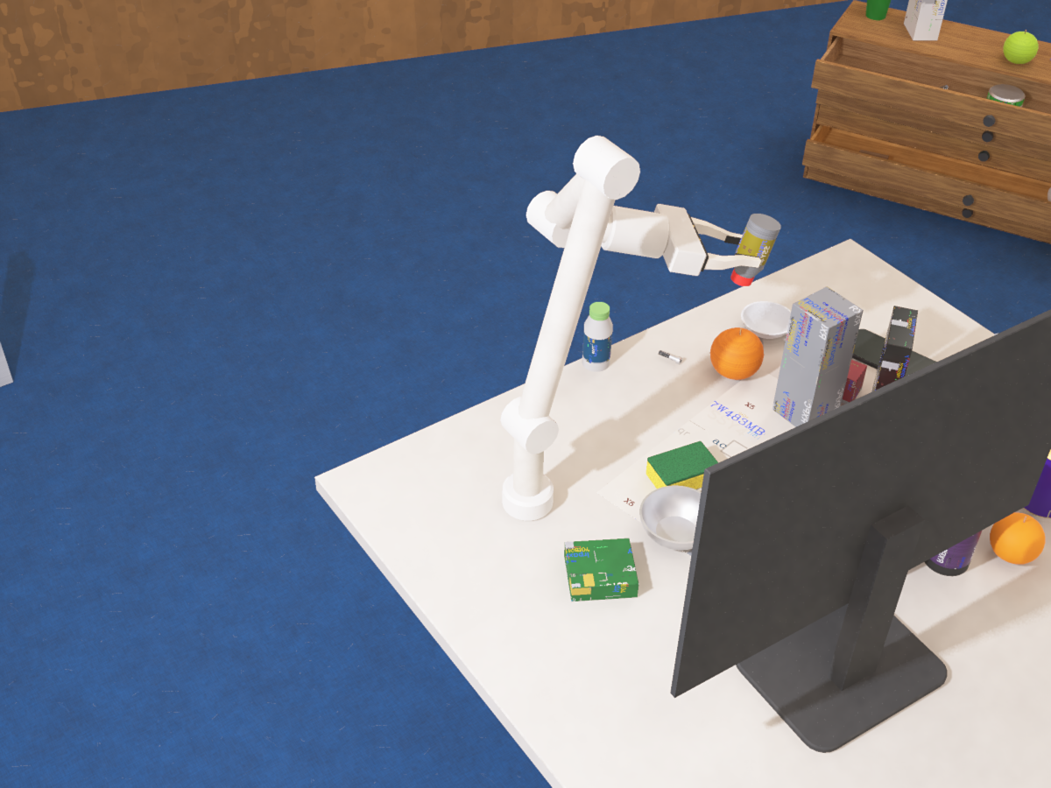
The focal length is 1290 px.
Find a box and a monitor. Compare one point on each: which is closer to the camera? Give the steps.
Box: pixel (816, 355), depth: about 180.9 cm
Monitor: pixel (859, 534), depth: about 138.9 cm
Comparison: 138.9 < 180.9
Answer: monitor
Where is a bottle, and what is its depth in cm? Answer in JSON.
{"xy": [597, 338], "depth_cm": 195.4}
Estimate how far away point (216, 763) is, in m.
2.154
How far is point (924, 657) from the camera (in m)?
1.589
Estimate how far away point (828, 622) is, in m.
1.628
